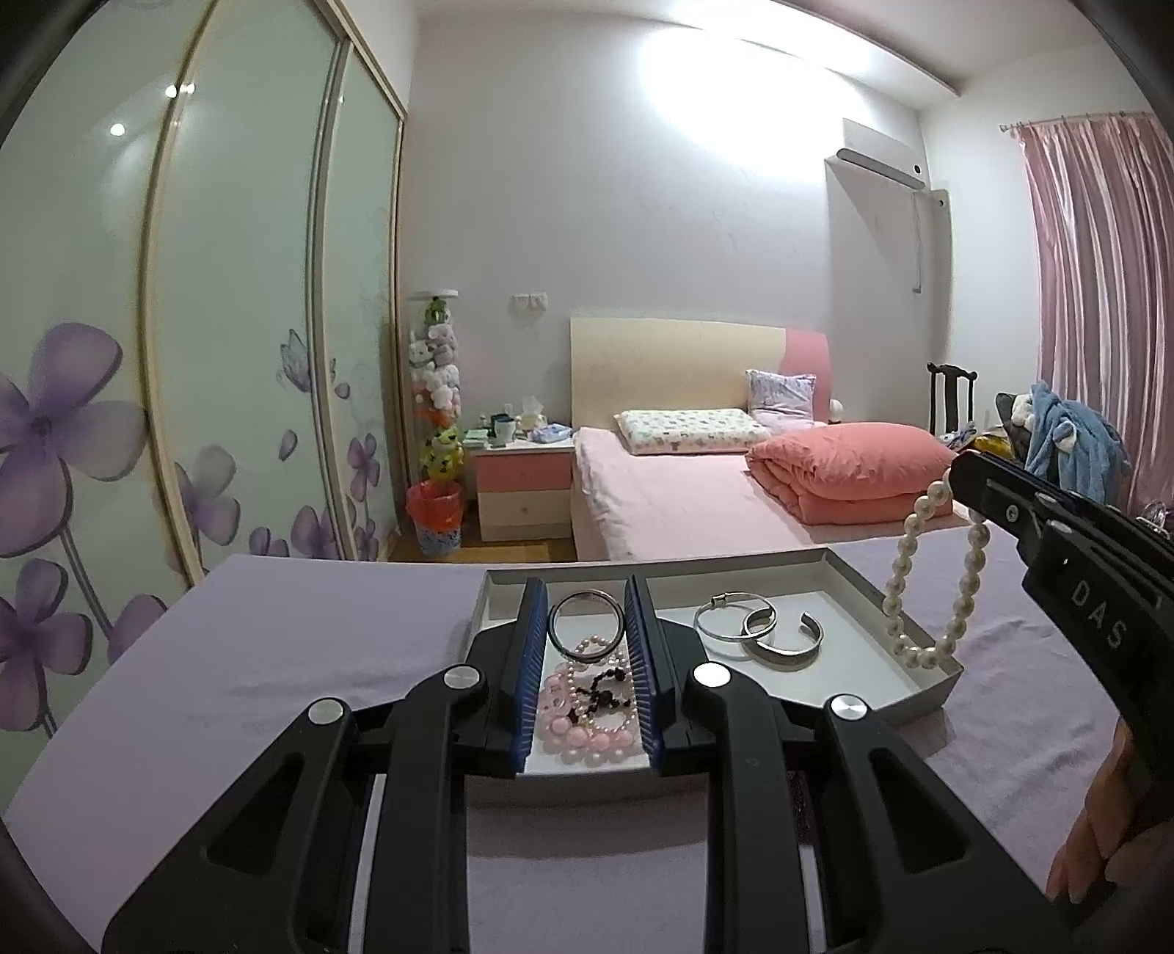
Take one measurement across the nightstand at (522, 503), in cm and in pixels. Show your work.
True size ≈ 46.3 cm
Edge pixels: (519, 441), (524, 539)
Size in the image = √((524 - 519)² + (539 - 441)²) = 98 px
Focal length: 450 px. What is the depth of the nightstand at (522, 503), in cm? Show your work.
Depth = focal length · true size / size in the image = 450 · 46.3 / 98 = 212.6 cm
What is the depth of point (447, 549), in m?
1.965
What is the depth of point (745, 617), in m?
0.336
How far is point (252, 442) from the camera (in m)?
0.942
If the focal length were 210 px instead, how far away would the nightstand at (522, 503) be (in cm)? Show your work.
Depth = focal length · true size / size in the image = 210 · 46.3 / 98 = 99.2 cm
